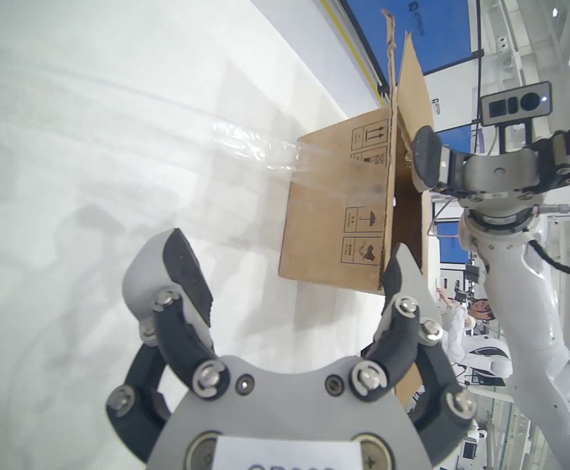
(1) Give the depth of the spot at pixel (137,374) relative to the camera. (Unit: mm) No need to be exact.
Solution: 72
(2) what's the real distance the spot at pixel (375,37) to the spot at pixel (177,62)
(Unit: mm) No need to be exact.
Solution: 2722
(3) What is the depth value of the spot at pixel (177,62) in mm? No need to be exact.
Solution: 212
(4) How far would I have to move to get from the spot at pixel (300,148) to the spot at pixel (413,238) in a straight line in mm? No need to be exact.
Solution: 262
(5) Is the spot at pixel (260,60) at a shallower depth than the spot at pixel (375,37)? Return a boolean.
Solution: true
